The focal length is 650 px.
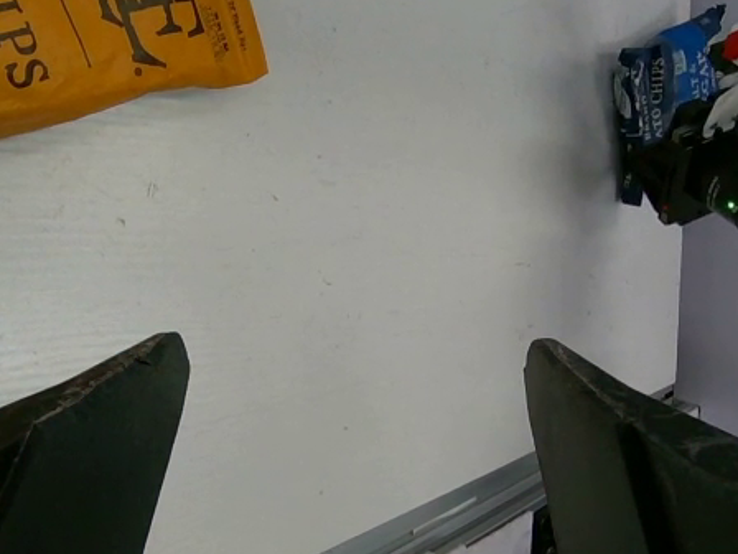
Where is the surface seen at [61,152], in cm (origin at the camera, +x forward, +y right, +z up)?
(25.4, -12.0, 4.9)

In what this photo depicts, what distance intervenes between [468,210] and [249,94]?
18.7 centimetres

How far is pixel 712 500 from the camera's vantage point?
0.213 feet

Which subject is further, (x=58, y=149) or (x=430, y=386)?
(x=430, y=386)

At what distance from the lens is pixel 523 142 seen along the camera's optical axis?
488 millimetres

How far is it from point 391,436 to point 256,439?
104 mm

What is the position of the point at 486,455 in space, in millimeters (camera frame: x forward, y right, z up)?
(481, 88, -133)

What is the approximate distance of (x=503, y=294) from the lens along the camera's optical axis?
0.483m

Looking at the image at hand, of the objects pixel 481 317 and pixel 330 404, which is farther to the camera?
pixel 481 317

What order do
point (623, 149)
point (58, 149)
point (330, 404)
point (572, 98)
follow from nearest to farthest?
point (58, 149) < point (330, 404) < point (572, 98) < point (623, 149)

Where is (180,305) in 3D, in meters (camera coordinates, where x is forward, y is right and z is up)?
(0.295, -0.086, -0.013)

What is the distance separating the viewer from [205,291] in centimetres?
30.4

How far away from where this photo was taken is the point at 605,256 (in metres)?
0.599

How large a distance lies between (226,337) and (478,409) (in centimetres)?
22.6

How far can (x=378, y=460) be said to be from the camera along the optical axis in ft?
1.300

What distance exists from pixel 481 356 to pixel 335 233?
169 mm

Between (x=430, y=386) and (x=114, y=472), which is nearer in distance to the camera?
(x=114, y=472)

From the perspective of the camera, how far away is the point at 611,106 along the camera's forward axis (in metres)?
0.590

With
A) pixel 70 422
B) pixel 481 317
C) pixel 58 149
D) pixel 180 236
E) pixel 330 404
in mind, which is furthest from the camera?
pixel 481 317

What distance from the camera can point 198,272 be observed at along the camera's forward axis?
0.300 m

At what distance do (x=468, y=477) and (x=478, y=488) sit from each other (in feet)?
0.063

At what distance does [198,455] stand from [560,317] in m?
0.345

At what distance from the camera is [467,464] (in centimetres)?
46.4
